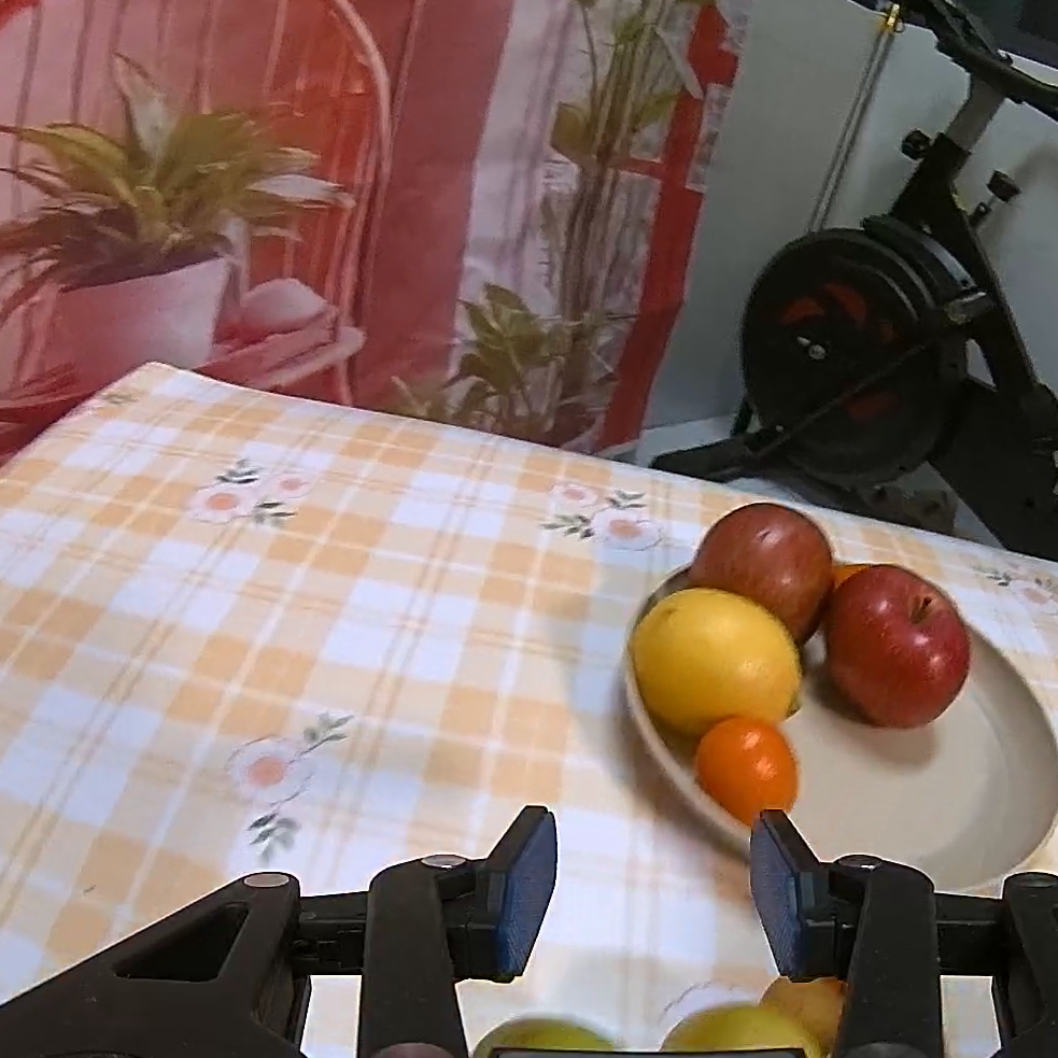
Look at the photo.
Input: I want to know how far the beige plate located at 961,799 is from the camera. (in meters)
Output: 0.32 meters.
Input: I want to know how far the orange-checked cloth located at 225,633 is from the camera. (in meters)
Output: 0.30 meters.
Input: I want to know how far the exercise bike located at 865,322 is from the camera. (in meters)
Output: 1.27 meters.
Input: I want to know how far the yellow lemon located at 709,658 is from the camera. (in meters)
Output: 0.28 meters.
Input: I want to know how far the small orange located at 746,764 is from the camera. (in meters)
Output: 0.26 meters.
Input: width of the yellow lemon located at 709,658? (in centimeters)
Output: 6 centimeters.
